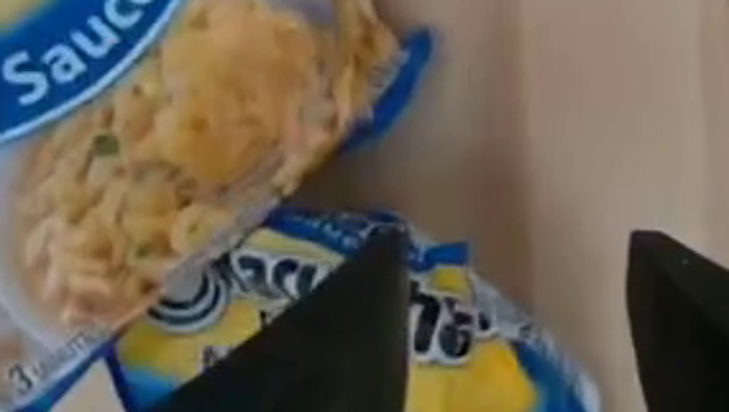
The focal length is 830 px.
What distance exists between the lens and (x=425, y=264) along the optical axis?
0.517 ft

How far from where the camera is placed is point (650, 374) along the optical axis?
0.096 m

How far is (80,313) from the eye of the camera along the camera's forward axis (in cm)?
16.0

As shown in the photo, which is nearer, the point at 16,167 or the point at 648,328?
the point at 648,328

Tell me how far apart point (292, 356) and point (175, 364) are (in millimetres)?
113

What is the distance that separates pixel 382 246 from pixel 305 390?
35mm

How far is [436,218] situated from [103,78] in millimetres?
84

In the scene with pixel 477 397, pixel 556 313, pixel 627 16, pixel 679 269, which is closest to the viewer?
pixel 679 269

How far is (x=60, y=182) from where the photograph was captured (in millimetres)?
155

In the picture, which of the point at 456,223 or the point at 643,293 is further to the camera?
the point at 456,223

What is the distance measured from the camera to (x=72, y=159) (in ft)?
0.507

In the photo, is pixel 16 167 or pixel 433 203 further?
pixel 433 203

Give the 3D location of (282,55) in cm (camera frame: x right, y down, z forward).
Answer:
(-1.6, -2.9, 16.1)

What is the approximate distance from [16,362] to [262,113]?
6.4 centimetres

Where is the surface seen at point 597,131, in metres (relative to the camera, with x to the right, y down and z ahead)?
(0.053, -0.017, 0.184)

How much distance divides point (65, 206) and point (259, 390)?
0.332 feet

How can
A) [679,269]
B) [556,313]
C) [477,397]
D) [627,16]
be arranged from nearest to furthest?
[679,269]
[477,397]
[627,16]
[556,313]

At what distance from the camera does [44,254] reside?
0.516ft

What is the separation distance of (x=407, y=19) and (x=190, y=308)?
0.259 ft

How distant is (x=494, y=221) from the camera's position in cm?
19.8

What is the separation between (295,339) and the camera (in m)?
0.076

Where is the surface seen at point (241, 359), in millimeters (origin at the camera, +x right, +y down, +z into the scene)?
(-10, 13, 72)

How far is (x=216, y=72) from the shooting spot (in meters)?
0.158
